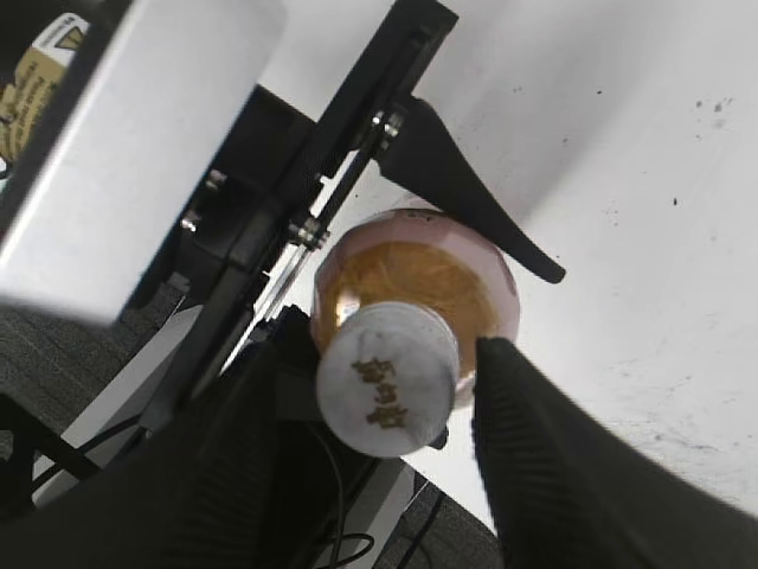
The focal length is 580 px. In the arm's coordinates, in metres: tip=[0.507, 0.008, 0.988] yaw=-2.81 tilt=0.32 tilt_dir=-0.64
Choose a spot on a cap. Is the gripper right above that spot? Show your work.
Cap: at (385, 377)
Going straight down, the gripper lands at: (376, 384)
Offset right in the image ≈ 0.002 m
Offset up in the image ≈ 0.003 m
Image right, in the arm's axes = (cos(yaw), sin(yaw)) = (cos(-2.81), sin(-2.81)) = (-0.946, -0.326)
Image up, in the arm's axes = (-sin(yaw), cos(yaw)) = (0.326, -0.946)
Move = offset right · image right + offset up · image up = 0.002 · (-0.946, -0.326) + 0.003 · (0.326, -0.946) = (-0.001, -0.003) m
New position = tip + move = (0.507, 0.008) + (-0.001, -0.003) = (0.506, 0.005) m
Distance to move = √((-0.001)² + (-0.003)²) = 0.003 m
Lined up (within 0.02 m)? 0.003 < 0.02, so yes
